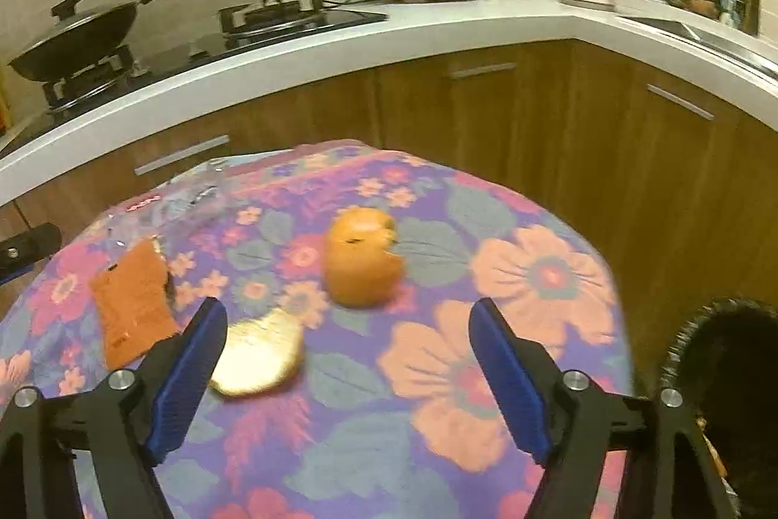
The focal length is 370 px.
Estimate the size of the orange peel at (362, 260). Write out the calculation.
Actual span ≈ 7.4 cm
Edge pixels: (362, 207), (362, 308)
Apparent span = 308 − 207 = 101 px
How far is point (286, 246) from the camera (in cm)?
30.9
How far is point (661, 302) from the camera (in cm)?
56.8
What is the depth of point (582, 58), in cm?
59.9
